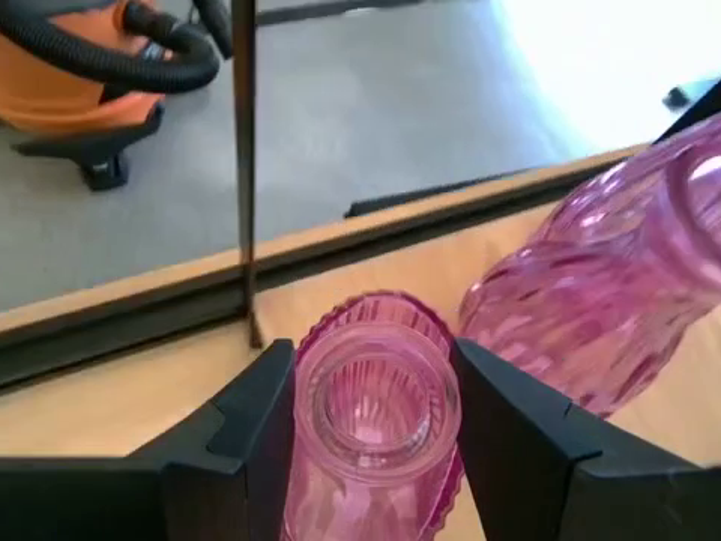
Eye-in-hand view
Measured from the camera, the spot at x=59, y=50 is seventy-six centimetres away.
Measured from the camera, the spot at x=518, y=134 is one hundred fifty-one centimetres away.
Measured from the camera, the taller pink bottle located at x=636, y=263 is fifteen centimetres away.
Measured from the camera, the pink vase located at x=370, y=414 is ten centimetres away.
